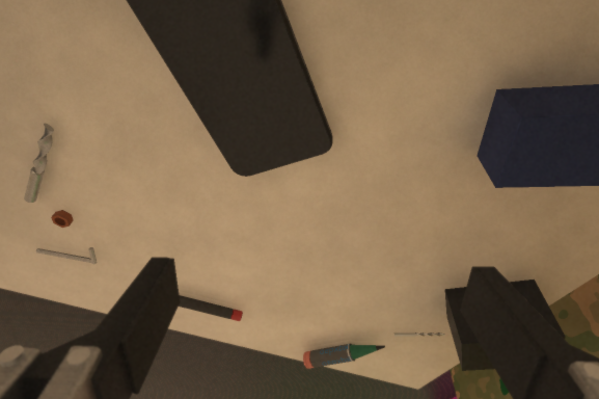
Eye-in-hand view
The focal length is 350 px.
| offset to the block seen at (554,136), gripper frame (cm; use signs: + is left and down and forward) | -12.1, -3.3, 7.8 |
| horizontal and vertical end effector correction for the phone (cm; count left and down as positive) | 4.6, -7.3 |
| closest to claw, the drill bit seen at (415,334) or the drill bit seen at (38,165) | drill bit seen at (38,165) |
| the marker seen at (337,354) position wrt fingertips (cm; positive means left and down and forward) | -3.8, 23.7, 18.4 |
